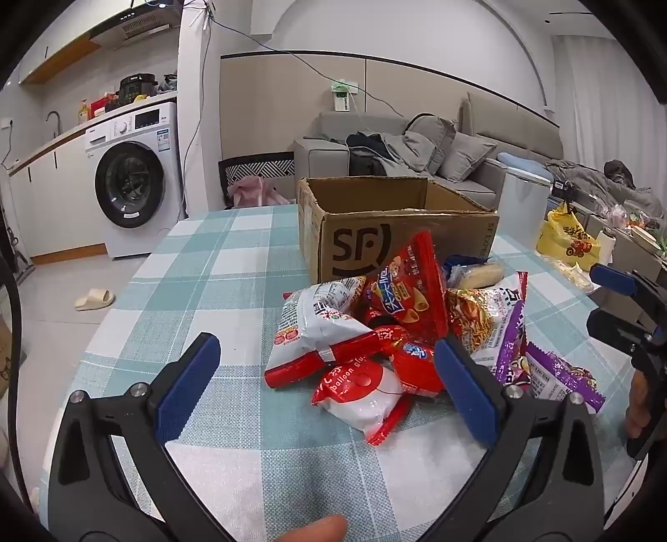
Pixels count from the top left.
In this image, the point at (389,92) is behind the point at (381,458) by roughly 1.92 m.
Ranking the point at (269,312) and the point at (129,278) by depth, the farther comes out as the point at (129,278).
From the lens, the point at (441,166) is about 1.91 m away.
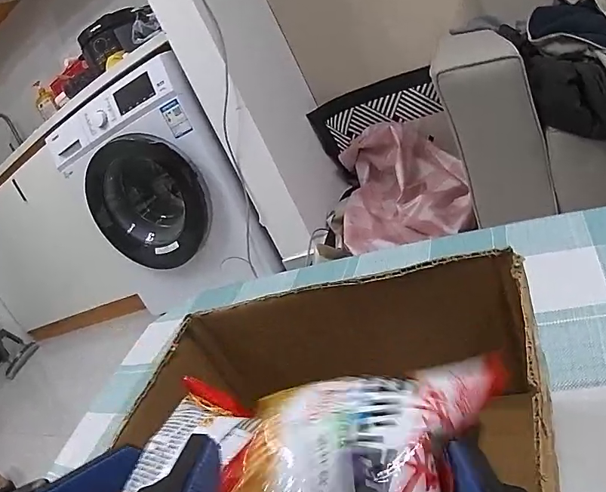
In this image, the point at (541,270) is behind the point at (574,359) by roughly 0.09 m.
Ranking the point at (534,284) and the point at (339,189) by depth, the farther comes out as the point at (339,189).
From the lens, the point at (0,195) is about 1.89 m away.
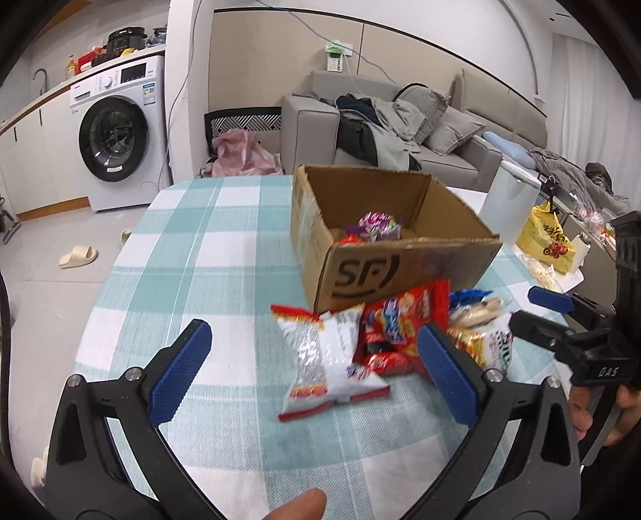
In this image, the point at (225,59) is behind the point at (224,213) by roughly 1.10 m.
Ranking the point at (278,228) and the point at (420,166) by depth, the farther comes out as the point at (420,166).
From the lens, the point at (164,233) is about 0.41 m away.
